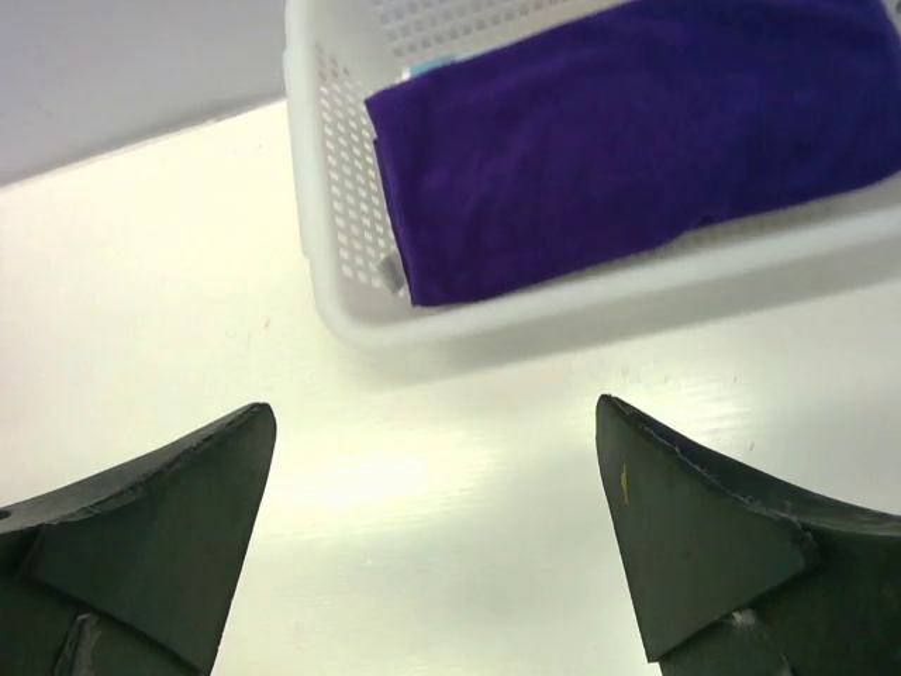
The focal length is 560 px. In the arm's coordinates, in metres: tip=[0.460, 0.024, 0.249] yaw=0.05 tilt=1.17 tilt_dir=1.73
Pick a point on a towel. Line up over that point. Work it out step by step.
Towel: pixel (565, 151)
Where the gripper would land: (536, 465)
Error right in the image ≈ 0.034 m
Error up in the image ≈ 0.177 m
Image right, in the arm's axes = (cos(yaw), sin(yaw)) = (cos(0.05), sin(0.05)) = (0.999, 0.050)
Image up, in the arm's axes = (-sin(yaw), cos(yaw)) = (-0.050, 0.999)
Move = error right × image right + error up × image up = 0.034 × (0.999, 0.050) + 0.177 × (-0.050, 0.999) = (0.025, 0.179) m
Target = tip + move = (0.460, 0.024) + (0.025, 0.179) = (0.485, 0.203) m
Length of the move = √(0.025² + 0.179²) = 0.181 m
Lined up before moving (within 0.02 m)? 0.181 ≥ 0.02, so no
